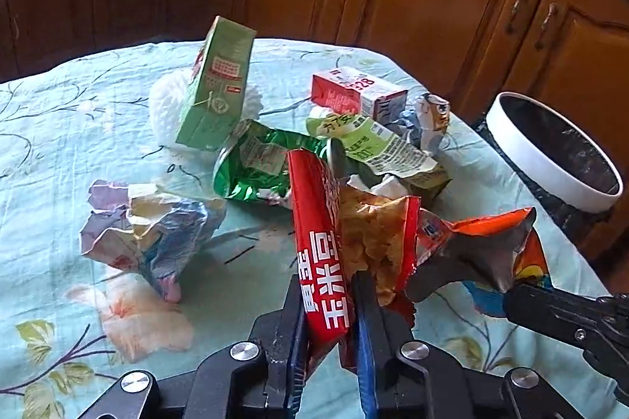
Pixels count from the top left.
A ruler laid along the red snack bag seen at (329, 310) would read about six centimetres.
From where the picture was taken, the red snack bag seen at (329, 310) is about nine centimetres away.
